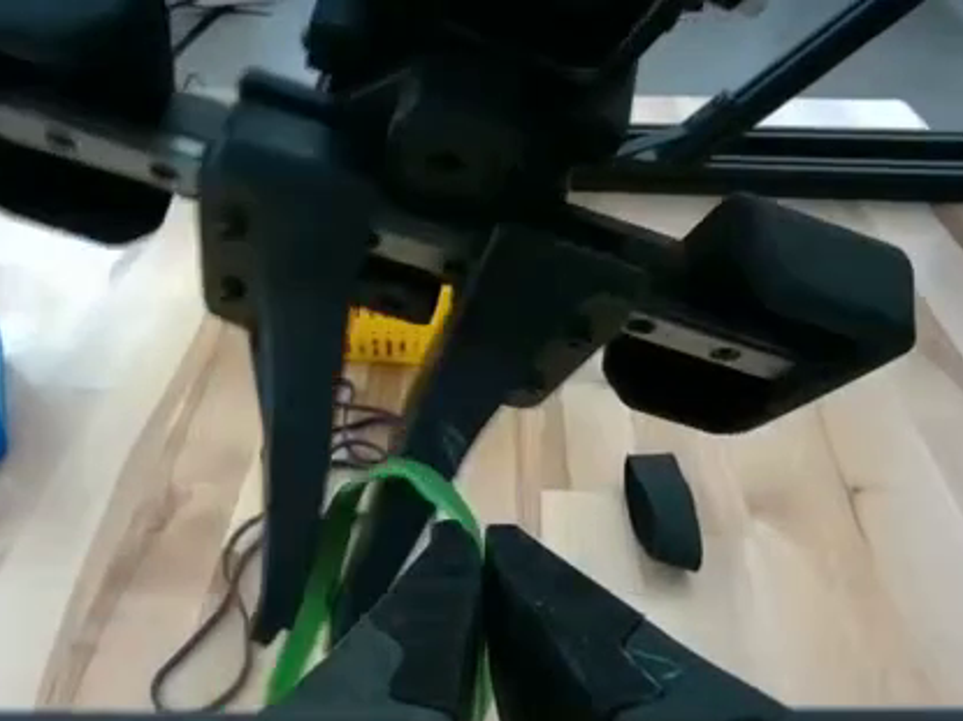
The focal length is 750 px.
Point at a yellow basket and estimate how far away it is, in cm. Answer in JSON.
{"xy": [388, 339], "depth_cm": 37.4}
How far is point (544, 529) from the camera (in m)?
0.312
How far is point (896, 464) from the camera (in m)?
0.333
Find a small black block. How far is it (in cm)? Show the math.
Pixel: (655, 488)
Opposite edges: (650, 456), (673, 567)
Size in the image = √((673 − 650)² + (567 − 456)²) = 113 px
Real size ≈ 4.8 cm
Depth = focal length × real size ÷ size in the image = 750 × 4.8 ÷ 113 = 31.9 cm
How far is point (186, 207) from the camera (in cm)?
51.8
